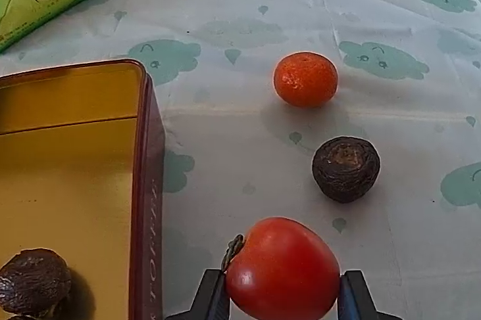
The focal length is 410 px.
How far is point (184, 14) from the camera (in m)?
0.300
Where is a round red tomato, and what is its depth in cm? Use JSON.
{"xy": [281, 278], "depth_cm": 11.1}
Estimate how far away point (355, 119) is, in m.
0.248
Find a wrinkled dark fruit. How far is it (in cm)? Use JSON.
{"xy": [347, 163], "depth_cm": 20.4}
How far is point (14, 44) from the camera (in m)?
0.280
